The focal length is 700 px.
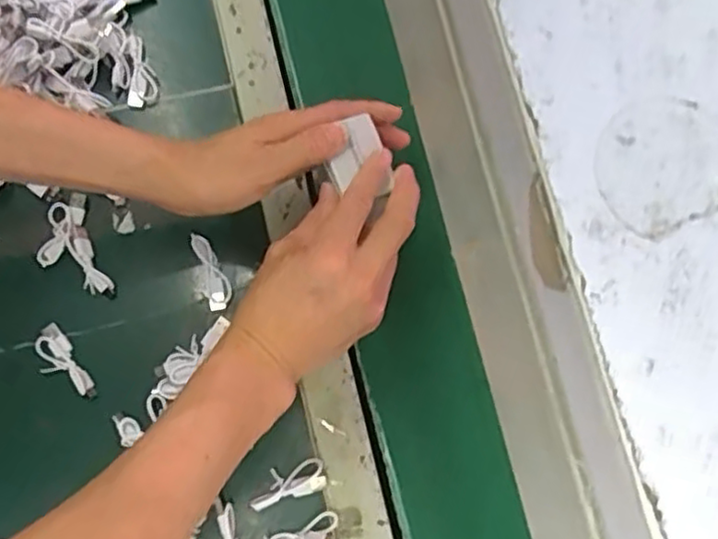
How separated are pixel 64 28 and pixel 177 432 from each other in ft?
1.16

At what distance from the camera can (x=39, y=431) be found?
52.5 centimetres

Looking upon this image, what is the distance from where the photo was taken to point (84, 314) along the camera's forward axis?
547mm

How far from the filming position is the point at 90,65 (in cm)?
57.4

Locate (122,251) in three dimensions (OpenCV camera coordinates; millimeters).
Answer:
(-189, -14, 560)

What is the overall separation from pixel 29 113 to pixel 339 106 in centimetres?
20.3

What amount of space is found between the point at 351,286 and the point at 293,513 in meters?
0.20

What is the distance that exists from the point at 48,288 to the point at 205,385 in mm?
215

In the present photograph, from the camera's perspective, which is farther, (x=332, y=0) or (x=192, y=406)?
(x=332, y=0)

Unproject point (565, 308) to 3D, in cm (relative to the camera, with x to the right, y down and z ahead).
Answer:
(3.3, 0.6, 11.3)

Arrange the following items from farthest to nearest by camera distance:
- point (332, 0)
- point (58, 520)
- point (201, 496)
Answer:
point (332, 0) → point (201, 496) → point (58, 520)

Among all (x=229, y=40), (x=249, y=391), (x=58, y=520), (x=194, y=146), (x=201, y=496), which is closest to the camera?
(x=58, y=520)

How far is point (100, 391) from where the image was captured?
53.2cm

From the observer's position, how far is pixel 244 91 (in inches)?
23.83

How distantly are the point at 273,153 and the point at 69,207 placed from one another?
0.20 metres

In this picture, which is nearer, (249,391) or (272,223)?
(249,391)

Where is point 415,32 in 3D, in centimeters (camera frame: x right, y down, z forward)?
(1.3, -5.4, 16.2)

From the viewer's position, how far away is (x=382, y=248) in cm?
45.3

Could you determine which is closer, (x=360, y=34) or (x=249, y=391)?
(x=249, y=391)

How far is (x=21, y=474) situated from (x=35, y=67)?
314mm

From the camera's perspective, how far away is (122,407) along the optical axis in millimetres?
526

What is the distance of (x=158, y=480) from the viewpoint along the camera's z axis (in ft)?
1.19

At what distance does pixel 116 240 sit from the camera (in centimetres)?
56.2
